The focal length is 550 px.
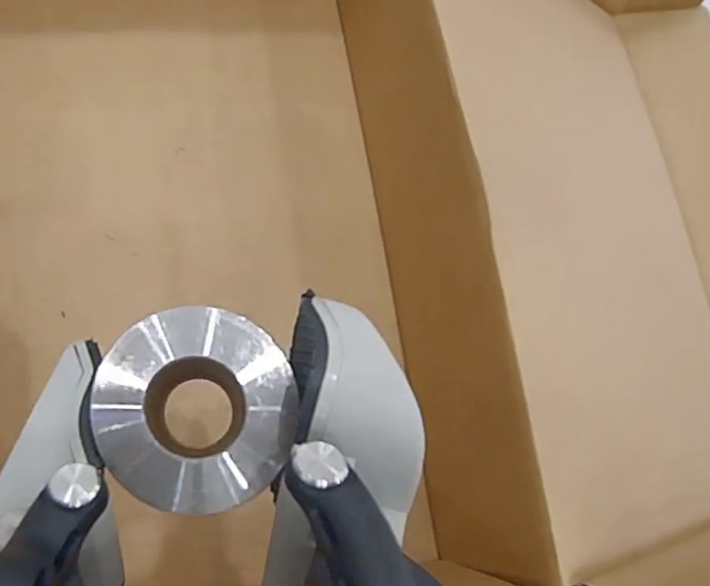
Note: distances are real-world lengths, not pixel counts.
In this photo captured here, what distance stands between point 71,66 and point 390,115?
0.501 feet

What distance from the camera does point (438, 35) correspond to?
243 mm

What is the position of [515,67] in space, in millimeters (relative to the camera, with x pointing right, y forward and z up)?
(69, 272, 100)

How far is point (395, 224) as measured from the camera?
10.63 inches

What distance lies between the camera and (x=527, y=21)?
0.299 meters

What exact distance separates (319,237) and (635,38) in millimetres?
271

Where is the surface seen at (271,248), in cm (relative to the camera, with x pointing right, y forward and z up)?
(-3.9, 25.6, 2.0)

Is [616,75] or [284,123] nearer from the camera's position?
[284,123]

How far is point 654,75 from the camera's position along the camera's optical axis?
0.395 m

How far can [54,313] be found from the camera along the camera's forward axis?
21.2 cm

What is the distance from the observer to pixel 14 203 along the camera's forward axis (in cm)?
21.9

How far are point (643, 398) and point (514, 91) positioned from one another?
0.142m

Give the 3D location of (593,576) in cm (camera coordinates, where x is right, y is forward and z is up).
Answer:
(8.0, 19.6, -9.6)

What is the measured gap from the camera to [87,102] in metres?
0.245

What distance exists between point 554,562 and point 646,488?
7.0cm

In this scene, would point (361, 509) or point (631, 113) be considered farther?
point (631, 113)

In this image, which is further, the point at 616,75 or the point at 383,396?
the point at 616,75

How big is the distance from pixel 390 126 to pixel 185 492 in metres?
0.214

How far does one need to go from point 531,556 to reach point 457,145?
0.154 m

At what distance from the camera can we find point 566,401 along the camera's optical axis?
8.52 inches

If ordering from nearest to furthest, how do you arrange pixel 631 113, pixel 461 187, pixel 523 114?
pixel 461 187 → pixel 523 114 → pixel 631 113

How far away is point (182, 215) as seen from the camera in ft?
0.804

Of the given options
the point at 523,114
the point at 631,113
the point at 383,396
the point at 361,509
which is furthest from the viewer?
the point at 631,113
